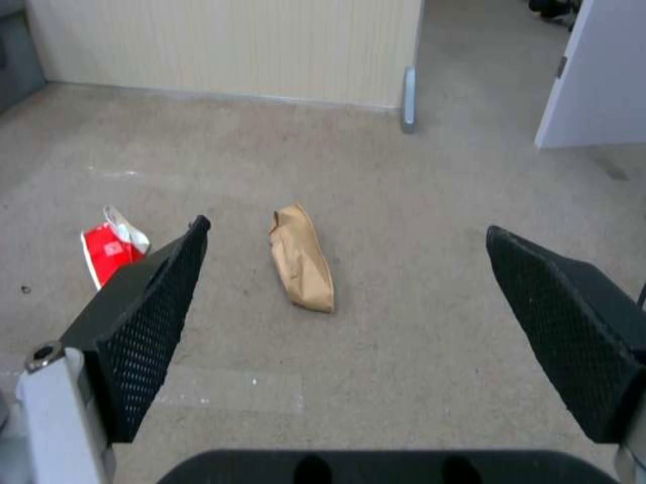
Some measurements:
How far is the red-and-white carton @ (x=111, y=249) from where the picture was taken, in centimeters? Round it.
I'd estimate 59 centimeters.

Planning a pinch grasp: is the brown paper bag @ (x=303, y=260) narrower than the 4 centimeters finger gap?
Nope.

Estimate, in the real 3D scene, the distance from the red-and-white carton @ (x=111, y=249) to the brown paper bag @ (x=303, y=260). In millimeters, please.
Roughly 348 millimeters.

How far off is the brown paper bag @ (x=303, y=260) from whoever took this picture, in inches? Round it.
22 inches or so.

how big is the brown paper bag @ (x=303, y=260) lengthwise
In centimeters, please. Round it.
That's around 18 centimeters.

